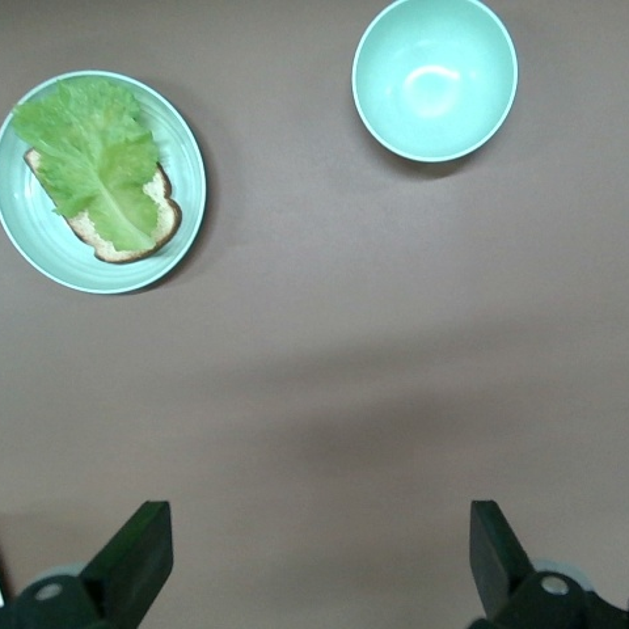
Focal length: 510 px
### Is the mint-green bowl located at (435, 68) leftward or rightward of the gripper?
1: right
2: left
1

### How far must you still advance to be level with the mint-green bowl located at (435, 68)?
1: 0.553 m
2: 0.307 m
2

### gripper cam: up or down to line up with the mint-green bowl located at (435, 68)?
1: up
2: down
1

